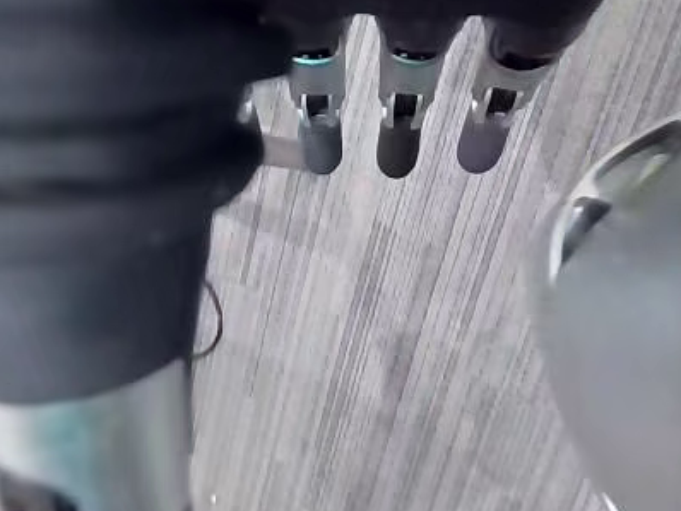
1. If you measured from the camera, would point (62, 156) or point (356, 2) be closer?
point (62, 156)
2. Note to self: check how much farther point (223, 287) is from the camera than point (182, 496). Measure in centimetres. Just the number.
63.8
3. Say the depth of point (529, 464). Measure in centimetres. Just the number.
61.0
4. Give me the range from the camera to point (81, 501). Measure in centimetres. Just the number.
7.2
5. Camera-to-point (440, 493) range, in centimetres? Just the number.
65.5
